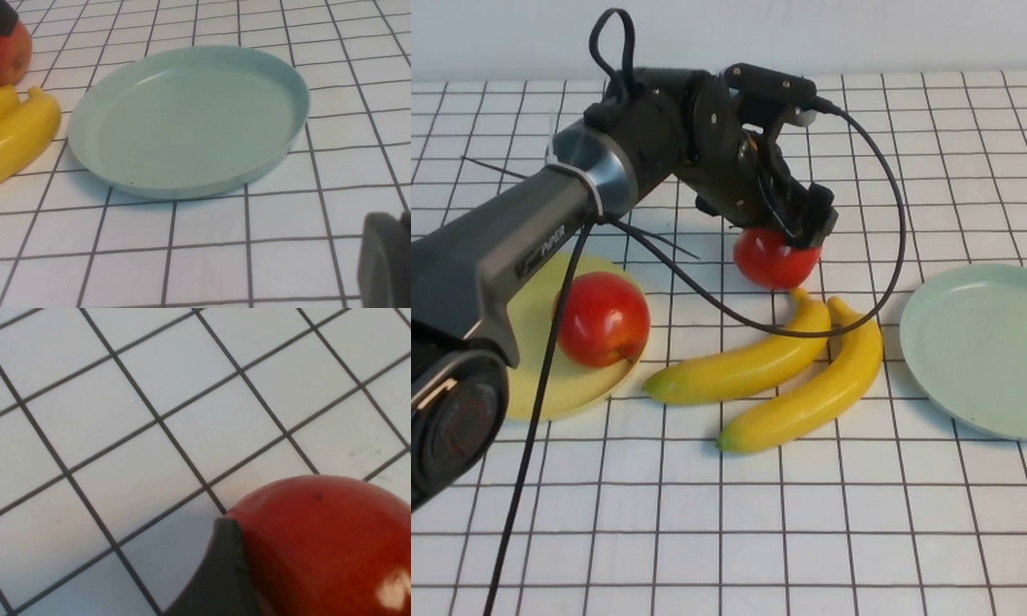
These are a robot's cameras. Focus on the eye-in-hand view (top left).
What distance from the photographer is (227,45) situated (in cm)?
44.7

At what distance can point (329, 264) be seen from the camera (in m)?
0.268

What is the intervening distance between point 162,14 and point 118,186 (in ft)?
0.981

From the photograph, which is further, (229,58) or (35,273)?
(229,58)

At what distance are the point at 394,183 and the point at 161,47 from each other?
0.944 feet

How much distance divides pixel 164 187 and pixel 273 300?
0.102m

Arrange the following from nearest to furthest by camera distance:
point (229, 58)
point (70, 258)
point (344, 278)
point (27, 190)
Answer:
point (344, 278), point (70, 258), point (27, 190), point (229, 58)

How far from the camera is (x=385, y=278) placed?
0.097 metres

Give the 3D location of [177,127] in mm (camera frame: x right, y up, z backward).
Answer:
(-23, 22, -386)

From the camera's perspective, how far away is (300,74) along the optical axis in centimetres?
42.4

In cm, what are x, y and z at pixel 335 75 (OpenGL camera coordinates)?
(11.4, 6.9, -41.5)

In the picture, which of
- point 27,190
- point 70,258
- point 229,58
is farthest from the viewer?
point 229,58

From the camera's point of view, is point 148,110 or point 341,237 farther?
point 148,110

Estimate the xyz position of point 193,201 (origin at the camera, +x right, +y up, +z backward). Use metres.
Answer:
(-0.009, -0.032, -0.323)

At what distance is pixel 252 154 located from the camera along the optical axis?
345mm

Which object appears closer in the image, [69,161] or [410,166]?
[410,166]

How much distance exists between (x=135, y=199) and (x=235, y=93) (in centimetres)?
13.5

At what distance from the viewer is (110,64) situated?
0.489 m

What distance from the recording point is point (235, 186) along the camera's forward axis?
320 millimetres

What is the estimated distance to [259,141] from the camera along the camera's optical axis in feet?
1.164

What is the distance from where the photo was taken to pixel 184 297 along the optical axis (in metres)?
0.267

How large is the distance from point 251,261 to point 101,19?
0.402 meters

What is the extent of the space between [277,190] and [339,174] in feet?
0.144
